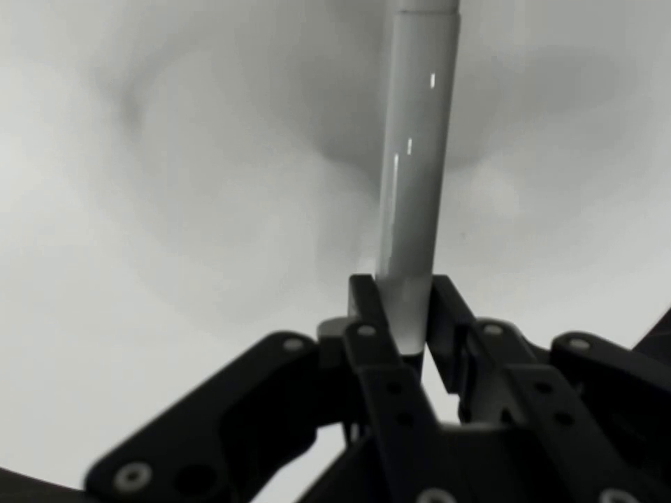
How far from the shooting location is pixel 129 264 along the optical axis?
0.842 feet

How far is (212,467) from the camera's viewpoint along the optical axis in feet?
0.276

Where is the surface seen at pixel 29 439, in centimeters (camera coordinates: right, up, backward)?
(-21.9, -13.5, -35.4)

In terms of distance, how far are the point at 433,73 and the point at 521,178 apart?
0.310 ft

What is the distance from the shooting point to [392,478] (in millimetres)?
74

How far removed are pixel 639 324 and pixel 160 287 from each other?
0.239m

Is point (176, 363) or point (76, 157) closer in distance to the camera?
point (76, 157)

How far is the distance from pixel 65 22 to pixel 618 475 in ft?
0.722

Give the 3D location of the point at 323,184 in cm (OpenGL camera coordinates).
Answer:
(-0.6, 3.0, -22.4)

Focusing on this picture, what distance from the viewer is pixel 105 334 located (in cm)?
28.7

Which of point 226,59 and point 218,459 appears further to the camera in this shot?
point 226,59

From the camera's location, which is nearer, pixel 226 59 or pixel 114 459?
pixel 114 459

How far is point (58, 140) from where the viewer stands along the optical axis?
0.721 feet

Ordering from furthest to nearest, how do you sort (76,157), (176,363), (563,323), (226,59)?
(176,363) → (563,323) → (76,157) → (226,59)

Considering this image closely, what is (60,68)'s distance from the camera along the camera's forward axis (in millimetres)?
202

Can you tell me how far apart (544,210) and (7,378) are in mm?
329

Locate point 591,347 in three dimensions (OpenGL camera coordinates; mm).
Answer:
(58, -22, -121)

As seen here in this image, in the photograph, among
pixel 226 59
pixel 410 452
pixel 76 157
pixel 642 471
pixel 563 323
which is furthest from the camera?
pixel 563 323

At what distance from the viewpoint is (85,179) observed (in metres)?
0.230

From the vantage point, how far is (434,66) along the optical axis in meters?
0.138

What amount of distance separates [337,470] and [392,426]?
1.2 cm

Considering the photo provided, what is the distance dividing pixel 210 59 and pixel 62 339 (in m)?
0.194

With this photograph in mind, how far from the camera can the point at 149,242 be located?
0.815 ft
